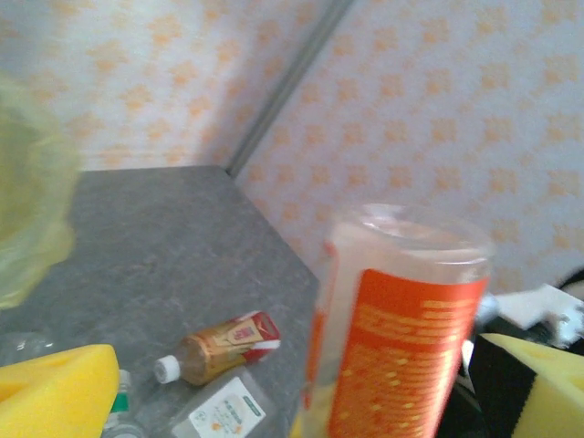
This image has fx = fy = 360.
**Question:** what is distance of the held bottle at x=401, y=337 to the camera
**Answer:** 4.6 inches

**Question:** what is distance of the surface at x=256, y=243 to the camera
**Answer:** 31.2 inches

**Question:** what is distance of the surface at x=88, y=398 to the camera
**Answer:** 3.3 inches

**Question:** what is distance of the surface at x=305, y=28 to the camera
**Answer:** 30.0 inches

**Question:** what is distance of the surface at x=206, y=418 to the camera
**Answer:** 16.1 inches

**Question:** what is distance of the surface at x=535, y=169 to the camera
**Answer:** 24.7 inches

